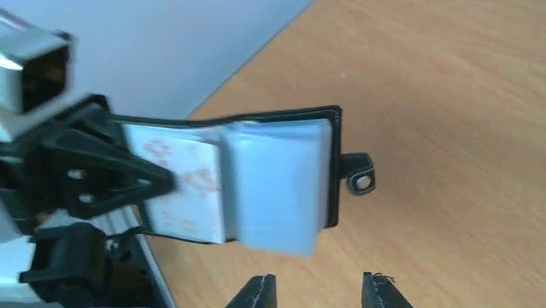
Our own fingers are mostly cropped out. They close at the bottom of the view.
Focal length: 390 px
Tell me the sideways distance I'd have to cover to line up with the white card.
Close to 9.3cm to the left.
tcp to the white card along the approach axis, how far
Roughly 15.9cm ahead of the tips.
